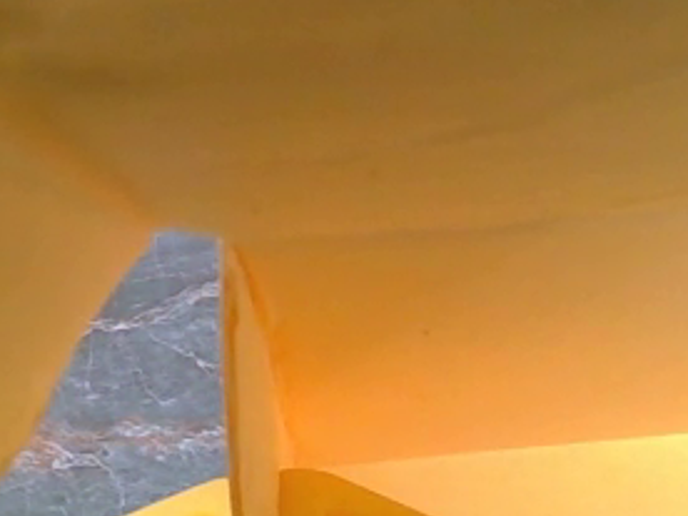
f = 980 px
Compute the depth of the surface at (270, 509) in camera coordinates.
3.4 inches.
Tell me if the surface at (577, 489) is farther away than the surface at (108, 330).
No.
Estimate how far from the lens the surface at (61, 447) is.
7.6 inches.
So how far away from us is the surface at (597, 454) in this picture?
5.1 inches.
